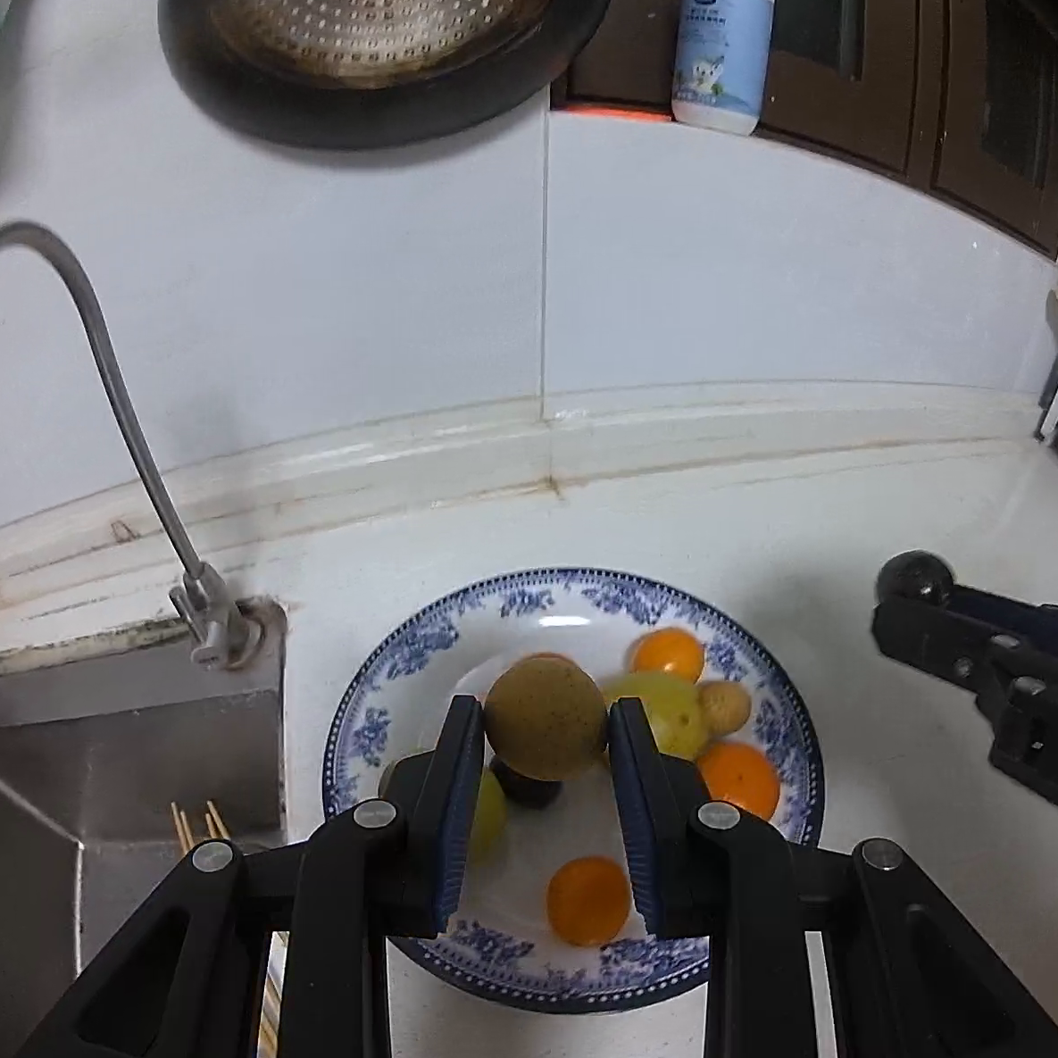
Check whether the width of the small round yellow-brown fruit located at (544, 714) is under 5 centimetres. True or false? True.
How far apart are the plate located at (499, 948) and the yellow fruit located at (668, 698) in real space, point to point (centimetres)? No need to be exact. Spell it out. Eleven centimetres.
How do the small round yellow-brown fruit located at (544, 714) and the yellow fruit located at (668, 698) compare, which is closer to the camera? The small round yellow-brown fruit.
